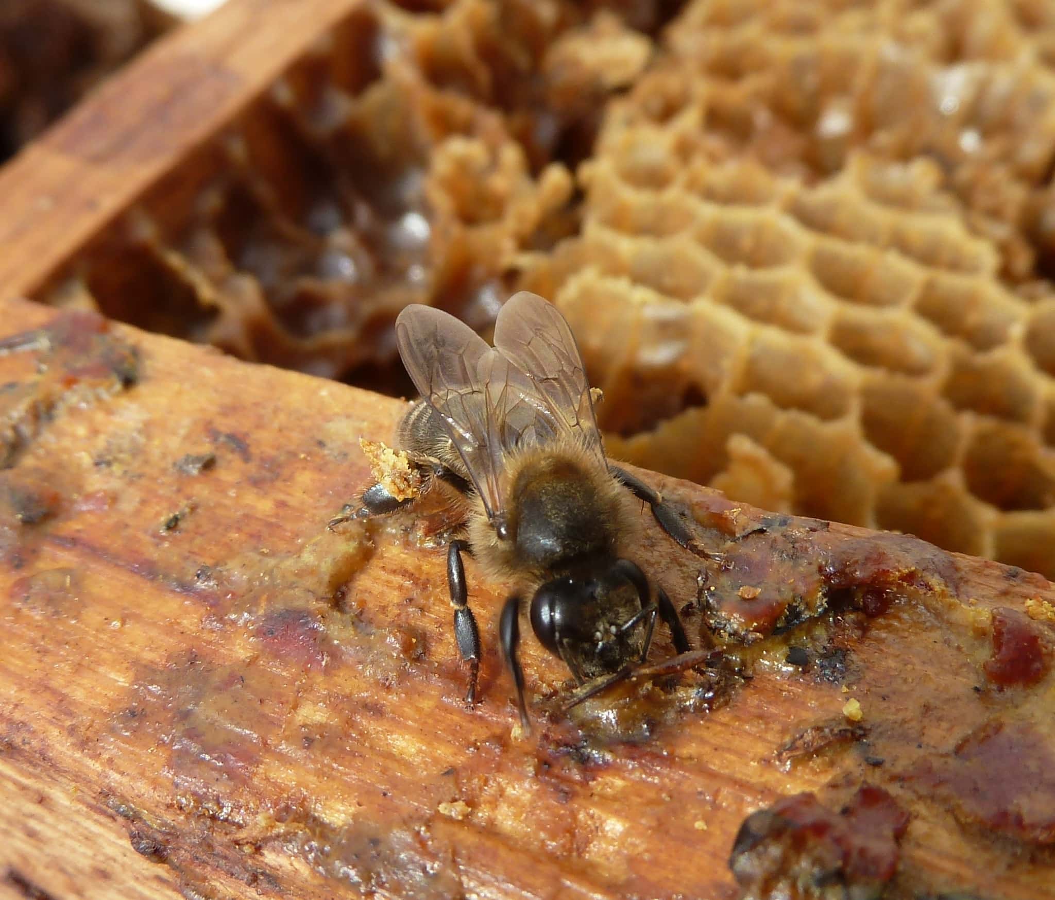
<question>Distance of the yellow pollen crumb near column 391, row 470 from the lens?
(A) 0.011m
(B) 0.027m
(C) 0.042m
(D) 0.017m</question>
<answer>C</answer>
